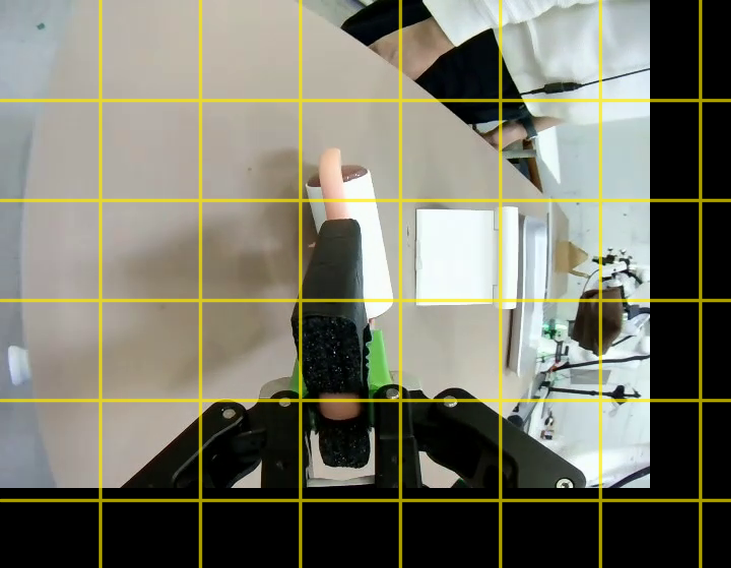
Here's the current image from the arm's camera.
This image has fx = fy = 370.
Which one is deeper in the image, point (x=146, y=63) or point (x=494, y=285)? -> point (x=494, y=285)
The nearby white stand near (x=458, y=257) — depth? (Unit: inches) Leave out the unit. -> 14.7
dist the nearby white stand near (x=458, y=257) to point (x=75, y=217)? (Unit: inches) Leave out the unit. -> 13.5
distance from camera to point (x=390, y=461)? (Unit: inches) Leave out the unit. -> 3.2
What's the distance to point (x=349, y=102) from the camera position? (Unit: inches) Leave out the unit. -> 11.4
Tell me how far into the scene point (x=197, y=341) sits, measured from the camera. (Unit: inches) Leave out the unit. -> 7.7
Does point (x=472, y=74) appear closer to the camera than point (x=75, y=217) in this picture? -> no
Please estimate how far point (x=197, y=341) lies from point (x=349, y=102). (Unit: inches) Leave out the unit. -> 8.7
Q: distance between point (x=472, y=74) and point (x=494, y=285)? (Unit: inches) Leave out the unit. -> 15.0
